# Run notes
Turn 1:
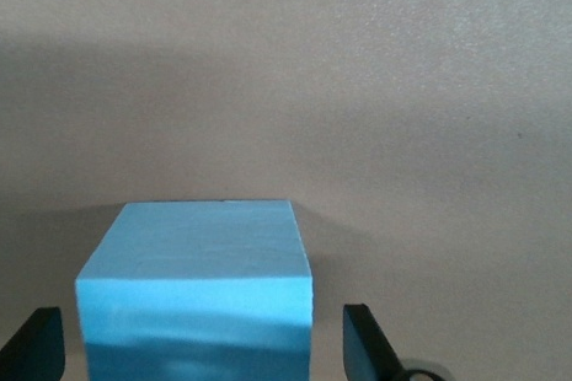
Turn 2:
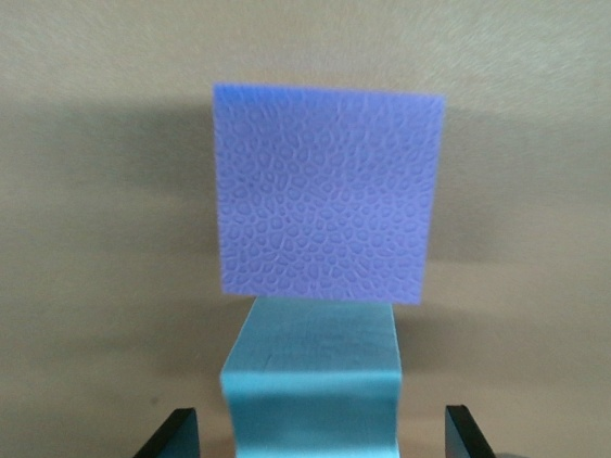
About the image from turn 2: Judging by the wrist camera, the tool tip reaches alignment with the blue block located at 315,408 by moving up.
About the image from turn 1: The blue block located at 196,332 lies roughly 1.7 inches from the fingertips.
